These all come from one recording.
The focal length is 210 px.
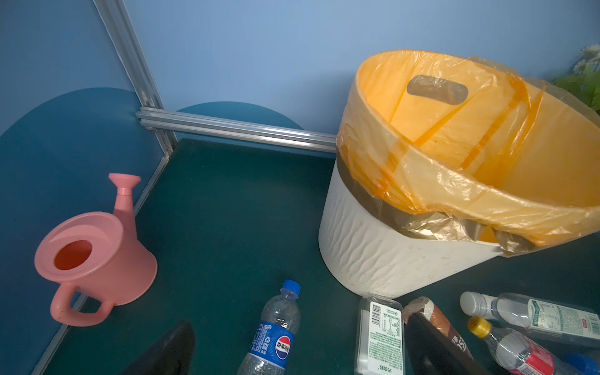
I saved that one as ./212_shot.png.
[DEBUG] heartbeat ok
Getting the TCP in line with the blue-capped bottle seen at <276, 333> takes 2 cm to the left and 19 cm down.
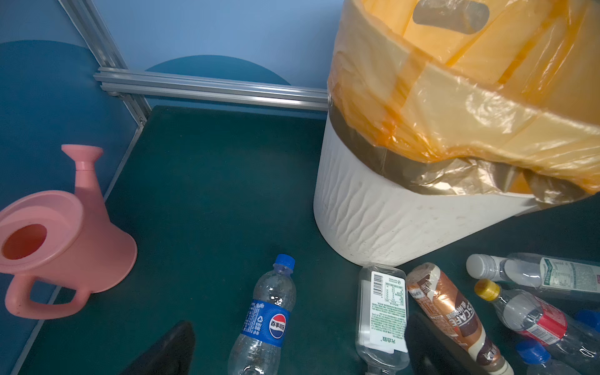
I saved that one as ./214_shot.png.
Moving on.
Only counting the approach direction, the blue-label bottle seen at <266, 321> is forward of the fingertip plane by 12 cm.
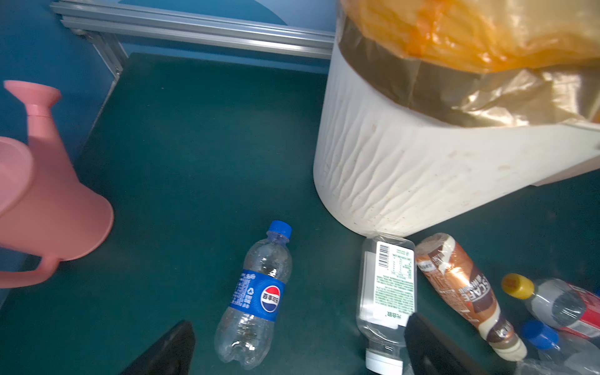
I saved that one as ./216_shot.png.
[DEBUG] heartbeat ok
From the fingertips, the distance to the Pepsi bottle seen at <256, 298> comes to 15 cm.
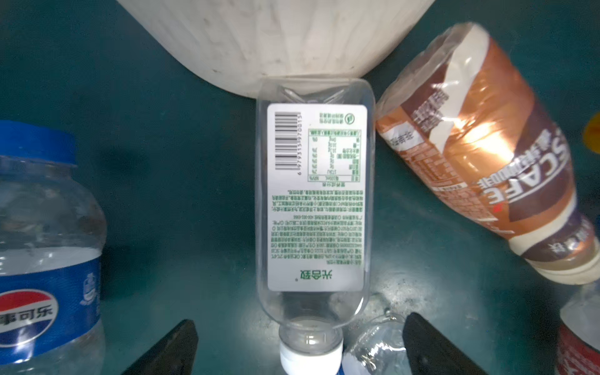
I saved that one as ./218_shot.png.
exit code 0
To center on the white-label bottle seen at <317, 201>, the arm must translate right.
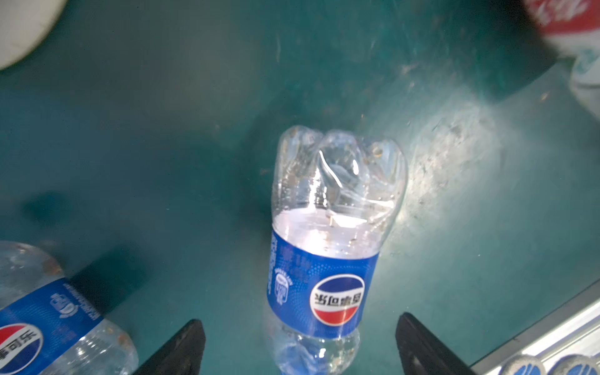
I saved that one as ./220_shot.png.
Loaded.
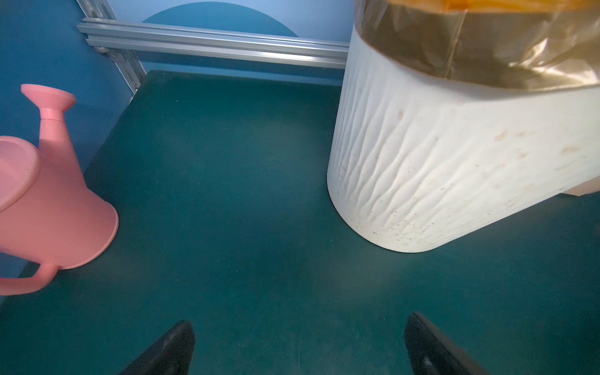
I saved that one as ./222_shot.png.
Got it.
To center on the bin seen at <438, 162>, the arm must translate right.
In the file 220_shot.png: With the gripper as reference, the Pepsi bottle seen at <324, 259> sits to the right.
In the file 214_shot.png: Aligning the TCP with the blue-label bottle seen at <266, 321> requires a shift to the left.
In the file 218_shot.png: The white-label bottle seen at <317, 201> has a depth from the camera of 11 cm.
